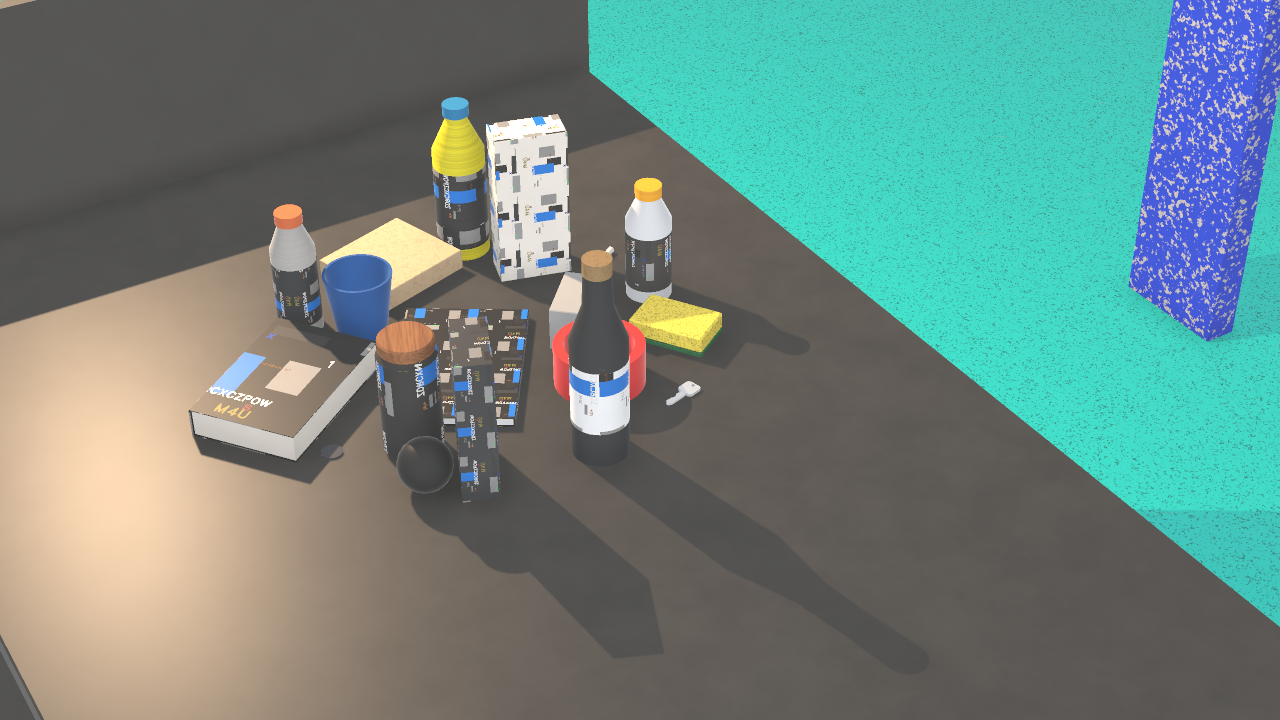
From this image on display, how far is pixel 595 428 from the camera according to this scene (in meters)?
2.083

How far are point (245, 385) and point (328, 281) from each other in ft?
0.544

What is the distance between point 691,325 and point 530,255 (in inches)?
8.87

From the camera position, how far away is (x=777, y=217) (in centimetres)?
397.1

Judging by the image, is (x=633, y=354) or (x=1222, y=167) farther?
(x=1222, y=167)

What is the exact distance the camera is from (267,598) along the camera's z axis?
6.412 ft

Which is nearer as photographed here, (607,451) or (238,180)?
(607,451)

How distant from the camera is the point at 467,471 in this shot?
2.043 meters

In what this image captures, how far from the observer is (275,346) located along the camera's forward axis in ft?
7.309

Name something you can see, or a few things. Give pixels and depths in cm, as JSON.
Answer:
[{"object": "cup", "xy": [359, 294], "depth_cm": 223.0}, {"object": "bottle", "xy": [648, 243], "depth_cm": 230.1}]

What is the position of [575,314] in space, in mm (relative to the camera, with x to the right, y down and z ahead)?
(-69, -49, 2243)

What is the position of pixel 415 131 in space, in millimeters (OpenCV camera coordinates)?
(-287, -292, 2668)

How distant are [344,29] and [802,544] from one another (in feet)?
3.196

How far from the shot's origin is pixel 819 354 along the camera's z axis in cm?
226.7

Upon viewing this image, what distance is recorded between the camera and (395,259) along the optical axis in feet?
7.806

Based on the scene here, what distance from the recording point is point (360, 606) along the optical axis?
76.56 inches

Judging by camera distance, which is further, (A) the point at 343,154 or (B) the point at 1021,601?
(A) the point at 343,154

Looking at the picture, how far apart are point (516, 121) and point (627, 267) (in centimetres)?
20.4
